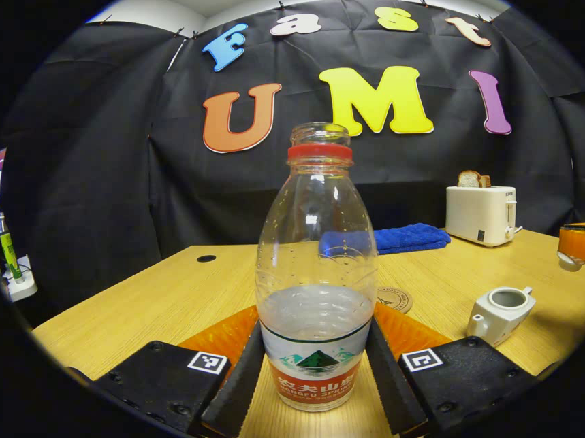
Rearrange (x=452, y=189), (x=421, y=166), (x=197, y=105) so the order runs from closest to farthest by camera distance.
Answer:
1. (x=452, y=189)
2. (x=421, y=166)
3. (x=197, y=105)

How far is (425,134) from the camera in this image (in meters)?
0.509

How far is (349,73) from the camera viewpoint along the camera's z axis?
521 millimetres

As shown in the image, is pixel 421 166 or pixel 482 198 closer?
pixel 482 198

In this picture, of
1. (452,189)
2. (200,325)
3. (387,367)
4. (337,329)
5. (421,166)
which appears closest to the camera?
(387,367)

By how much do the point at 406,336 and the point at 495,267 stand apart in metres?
0.351

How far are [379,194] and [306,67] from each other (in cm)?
53.2

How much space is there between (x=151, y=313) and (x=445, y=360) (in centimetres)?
34.0

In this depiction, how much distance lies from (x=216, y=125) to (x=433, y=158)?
27.16 inches

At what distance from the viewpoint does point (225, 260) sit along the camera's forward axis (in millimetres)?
488

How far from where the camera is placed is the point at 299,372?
0.084 meters

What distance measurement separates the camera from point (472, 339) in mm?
55

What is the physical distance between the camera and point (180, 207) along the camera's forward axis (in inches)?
27.29

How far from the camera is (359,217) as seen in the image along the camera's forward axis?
0.287ft

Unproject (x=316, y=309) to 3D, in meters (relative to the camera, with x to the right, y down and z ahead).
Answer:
(0.009, 0.042, 0.081)

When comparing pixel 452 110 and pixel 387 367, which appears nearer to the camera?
pixel 387 367

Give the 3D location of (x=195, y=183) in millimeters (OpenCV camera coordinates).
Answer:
(-320, -129, 657)

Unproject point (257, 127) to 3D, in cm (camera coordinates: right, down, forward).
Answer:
(-11.3, -31.5, 60.8)

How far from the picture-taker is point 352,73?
0.519m

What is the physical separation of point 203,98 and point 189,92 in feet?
0.275

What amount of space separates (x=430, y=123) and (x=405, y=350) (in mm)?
684

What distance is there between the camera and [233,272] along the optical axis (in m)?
0.411
